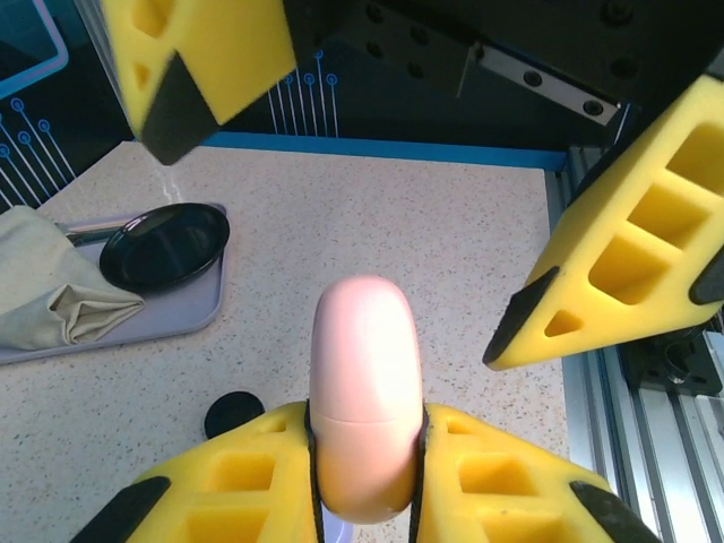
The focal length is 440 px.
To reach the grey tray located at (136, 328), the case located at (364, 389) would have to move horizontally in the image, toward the left.
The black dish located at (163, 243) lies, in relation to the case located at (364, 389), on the left side of it in the image.
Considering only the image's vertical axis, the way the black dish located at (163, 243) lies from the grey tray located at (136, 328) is up.
